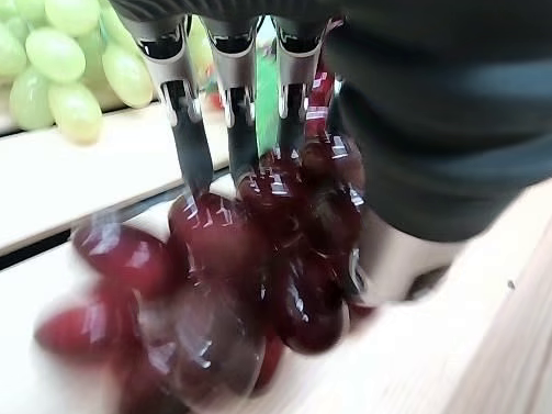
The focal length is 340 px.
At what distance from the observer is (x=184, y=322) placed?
123 millimetres

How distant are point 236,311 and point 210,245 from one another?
26mm

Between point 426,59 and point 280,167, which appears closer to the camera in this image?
point 426,59

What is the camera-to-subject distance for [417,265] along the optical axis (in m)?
0.093

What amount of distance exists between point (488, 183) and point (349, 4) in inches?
1.73

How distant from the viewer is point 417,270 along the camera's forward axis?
9.5cm

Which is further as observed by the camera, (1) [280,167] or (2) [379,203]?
(1) [280,167]

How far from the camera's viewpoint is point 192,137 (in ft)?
0.478

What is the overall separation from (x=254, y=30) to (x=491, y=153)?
0.349 ft

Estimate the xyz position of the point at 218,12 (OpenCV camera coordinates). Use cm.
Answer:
(-1.3, -4.4, 8.2)

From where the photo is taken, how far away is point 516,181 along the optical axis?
0.229ft

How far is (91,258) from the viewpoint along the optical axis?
0.128m

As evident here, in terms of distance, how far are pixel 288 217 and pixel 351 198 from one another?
0.026 metres

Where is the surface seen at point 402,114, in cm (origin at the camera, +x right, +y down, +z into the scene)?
(2.3, -1.7, 6.5)

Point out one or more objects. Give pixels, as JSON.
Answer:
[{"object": "red grapes", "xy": [249, 269]}]

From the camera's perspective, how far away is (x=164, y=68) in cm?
12.7

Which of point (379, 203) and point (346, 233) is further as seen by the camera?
point (346, 233)

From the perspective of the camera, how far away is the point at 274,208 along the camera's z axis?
13.9 centimetres
